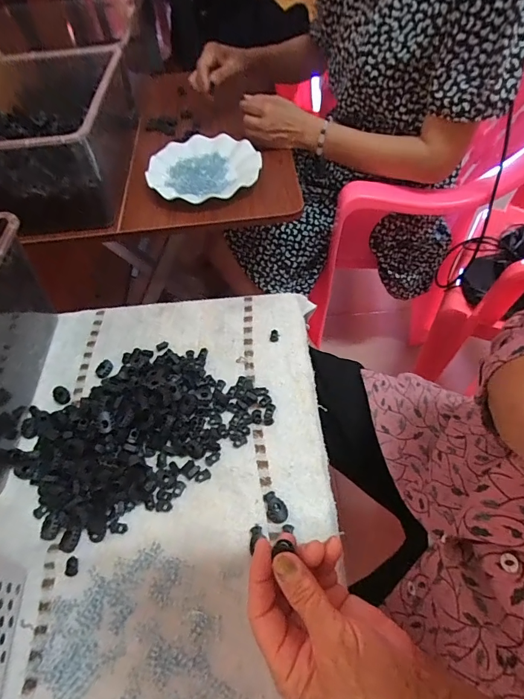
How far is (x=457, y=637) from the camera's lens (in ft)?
1.107

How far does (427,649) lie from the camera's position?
0.372 m

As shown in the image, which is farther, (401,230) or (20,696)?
(401,230)

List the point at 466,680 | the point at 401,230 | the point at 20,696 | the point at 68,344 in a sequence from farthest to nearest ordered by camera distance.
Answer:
1. the point at 401,230
2. the point at 68,344
3. the point at 466,680
4. the point at 20,696

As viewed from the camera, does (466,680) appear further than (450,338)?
No

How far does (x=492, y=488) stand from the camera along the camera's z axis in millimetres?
301

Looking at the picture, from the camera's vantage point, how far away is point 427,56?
0.547 metres

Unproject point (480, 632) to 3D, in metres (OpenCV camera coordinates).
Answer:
(0.182, 0.236, 0.321)

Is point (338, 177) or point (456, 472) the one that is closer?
point (456, 472)

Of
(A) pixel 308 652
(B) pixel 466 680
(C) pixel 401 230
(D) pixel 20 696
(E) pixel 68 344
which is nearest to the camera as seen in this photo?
(A) pixel 308 652

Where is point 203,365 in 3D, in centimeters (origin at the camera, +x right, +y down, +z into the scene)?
(-7.0, 1.9, 46.3)

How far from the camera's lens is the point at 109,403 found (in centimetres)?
39.6

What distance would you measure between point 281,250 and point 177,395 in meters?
0.472

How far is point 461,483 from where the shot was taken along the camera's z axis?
374 mm

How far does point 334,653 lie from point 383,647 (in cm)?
3.2

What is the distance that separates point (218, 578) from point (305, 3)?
1.272 meters

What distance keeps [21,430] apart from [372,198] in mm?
607

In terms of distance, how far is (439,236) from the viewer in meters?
0.845

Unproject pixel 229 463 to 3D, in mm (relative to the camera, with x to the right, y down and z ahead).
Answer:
(-33, 116, 394)

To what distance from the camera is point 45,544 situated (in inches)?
14.03

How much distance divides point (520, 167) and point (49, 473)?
0.808 metres

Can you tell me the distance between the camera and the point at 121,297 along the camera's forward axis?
80.5 cm

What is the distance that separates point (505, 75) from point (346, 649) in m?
0.674
